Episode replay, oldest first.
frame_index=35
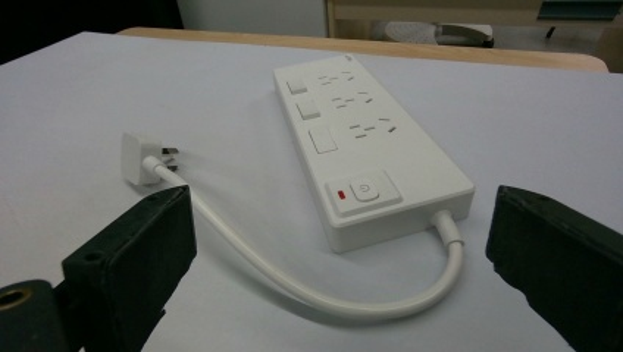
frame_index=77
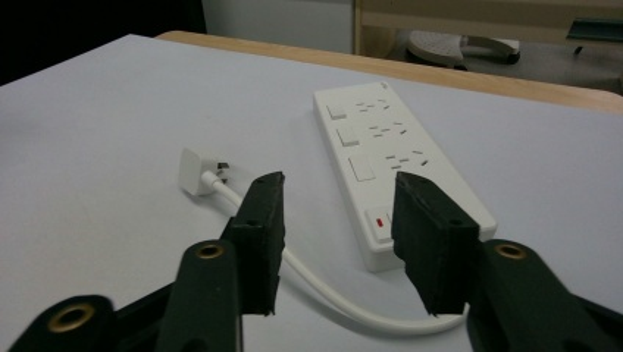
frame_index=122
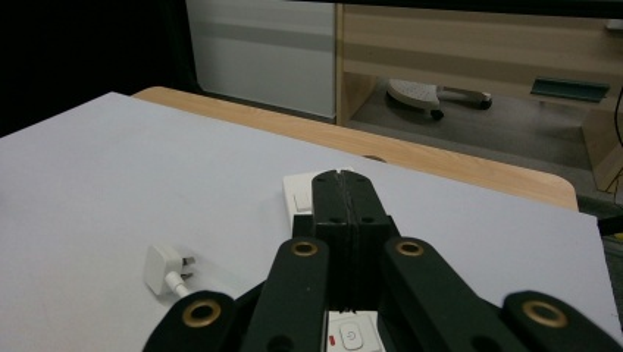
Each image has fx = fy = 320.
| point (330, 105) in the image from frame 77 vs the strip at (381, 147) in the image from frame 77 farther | point (330, 105) in the image from frame 77 |
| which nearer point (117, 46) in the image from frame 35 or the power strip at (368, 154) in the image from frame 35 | the power strip at (368, 154) in the image from frame 35 |
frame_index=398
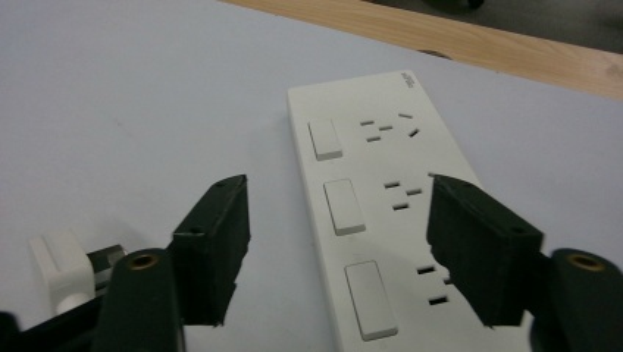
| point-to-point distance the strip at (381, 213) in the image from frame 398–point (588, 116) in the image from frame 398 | 171 mm |
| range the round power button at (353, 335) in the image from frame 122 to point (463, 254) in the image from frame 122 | 146 mm |
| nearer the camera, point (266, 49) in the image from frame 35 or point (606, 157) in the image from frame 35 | point (606, 157) in the image from frame 35 |
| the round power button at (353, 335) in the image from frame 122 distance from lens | 221 mm |
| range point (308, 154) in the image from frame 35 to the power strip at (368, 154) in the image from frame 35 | 39 mm |
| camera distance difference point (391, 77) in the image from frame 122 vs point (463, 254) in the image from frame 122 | 1133 mm |
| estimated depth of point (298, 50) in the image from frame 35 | 416 mm |
